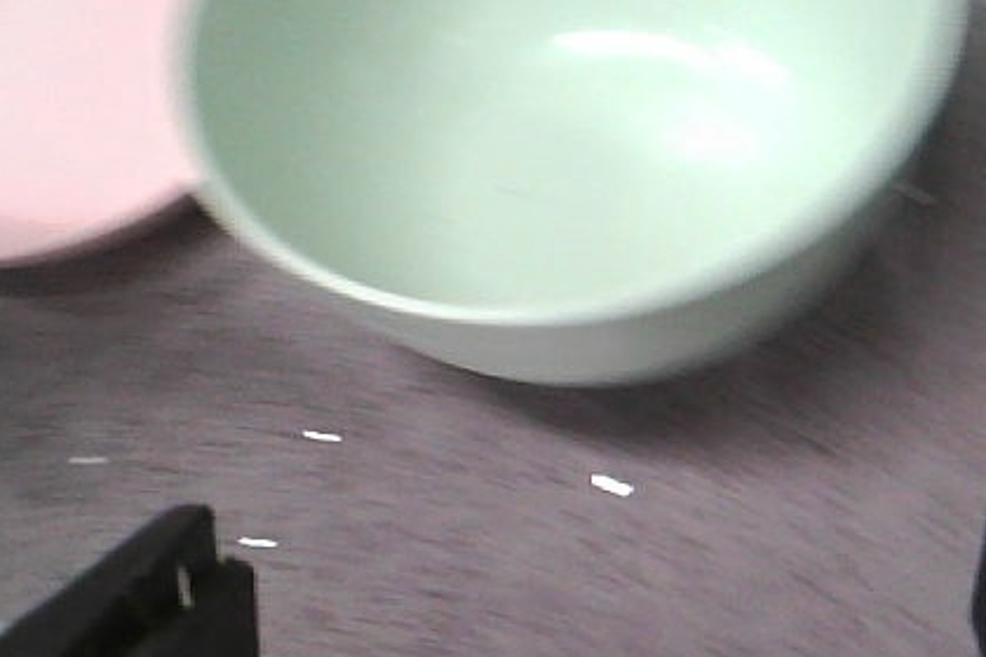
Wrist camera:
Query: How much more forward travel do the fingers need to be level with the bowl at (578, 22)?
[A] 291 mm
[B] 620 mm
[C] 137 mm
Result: [A] 291 mm
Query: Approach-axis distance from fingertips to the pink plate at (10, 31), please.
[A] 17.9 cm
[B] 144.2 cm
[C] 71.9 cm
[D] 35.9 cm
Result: [D] 35.9 cm
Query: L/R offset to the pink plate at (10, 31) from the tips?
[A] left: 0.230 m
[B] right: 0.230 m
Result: [A] left: 0.230 m
